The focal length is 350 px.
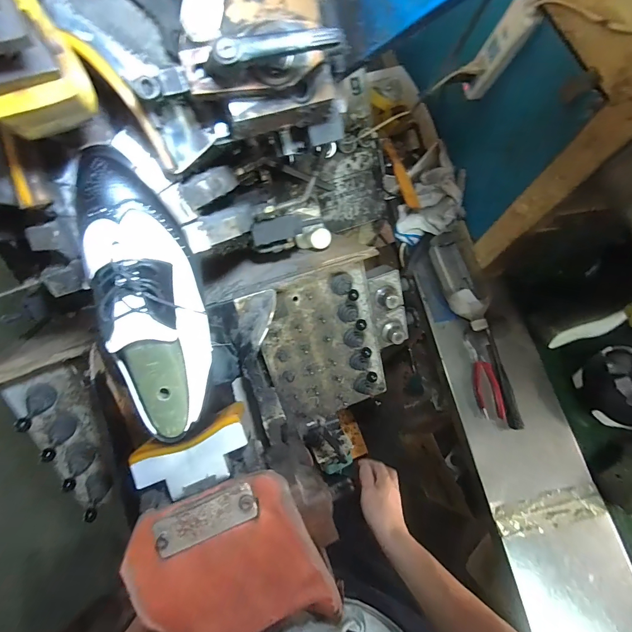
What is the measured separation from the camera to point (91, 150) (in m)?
0.32

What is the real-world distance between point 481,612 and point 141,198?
57.8cm

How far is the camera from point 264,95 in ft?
0.97

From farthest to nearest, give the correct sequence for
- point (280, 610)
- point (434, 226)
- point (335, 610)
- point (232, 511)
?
point (434, 226)
point (335, 610)
point (280, 610)
point (232, 511)

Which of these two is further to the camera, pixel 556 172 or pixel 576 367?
pixel 576 367

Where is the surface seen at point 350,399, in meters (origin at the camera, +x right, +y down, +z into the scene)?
(0.076, 0.186, 0.796)

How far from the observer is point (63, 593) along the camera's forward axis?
117.7cm

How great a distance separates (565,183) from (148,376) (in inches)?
25.64

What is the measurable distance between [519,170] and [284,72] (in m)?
0.55

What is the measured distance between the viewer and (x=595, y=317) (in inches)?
31.73

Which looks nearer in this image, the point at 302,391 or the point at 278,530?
the point at 278,530

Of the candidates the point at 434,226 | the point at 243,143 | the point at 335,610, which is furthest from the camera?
the point at 434,226

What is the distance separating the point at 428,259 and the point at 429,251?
0.062ft

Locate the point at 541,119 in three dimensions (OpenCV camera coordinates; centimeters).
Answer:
(37.1, -32.5, 56.7)

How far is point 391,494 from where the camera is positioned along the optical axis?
555 mm

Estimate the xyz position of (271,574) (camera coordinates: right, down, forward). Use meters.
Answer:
(-0.041, 0.232, 0.321)

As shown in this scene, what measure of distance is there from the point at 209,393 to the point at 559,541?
0.72 meters

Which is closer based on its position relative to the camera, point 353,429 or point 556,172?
point 556,172

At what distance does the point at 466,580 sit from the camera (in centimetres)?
133.8

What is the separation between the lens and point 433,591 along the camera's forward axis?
448 millimetres

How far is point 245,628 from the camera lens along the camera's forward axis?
1.064 feet

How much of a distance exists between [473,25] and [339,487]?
1.11m

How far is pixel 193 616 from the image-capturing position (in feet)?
1.00
